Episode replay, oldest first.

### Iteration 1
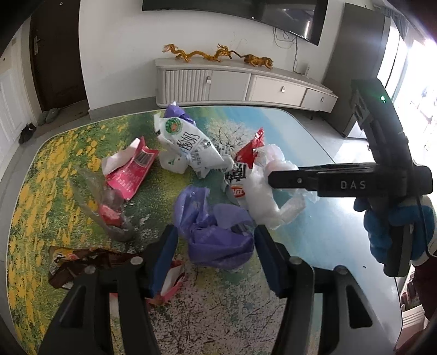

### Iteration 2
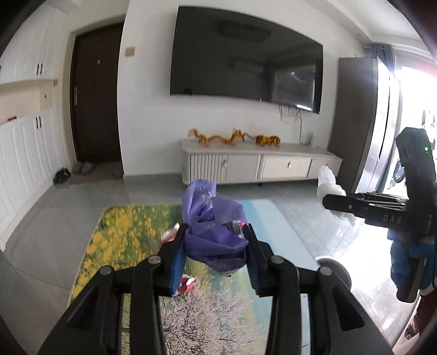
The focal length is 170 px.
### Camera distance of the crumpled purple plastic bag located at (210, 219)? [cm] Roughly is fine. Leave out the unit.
12

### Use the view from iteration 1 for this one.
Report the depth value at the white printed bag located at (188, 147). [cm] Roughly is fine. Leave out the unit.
17

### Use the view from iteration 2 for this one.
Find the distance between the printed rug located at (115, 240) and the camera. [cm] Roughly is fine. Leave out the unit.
36

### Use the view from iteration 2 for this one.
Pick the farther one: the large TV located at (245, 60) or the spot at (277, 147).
spot at (277, 147)

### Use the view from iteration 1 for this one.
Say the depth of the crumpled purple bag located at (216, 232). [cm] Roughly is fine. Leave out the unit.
11

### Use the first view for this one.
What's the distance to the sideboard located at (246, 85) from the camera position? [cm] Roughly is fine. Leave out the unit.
103

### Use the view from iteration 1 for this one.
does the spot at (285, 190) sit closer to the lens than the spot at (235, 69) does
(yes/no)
Yes

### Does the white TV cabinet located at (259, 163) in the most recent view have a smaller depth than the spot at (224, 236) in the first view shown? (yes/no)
No

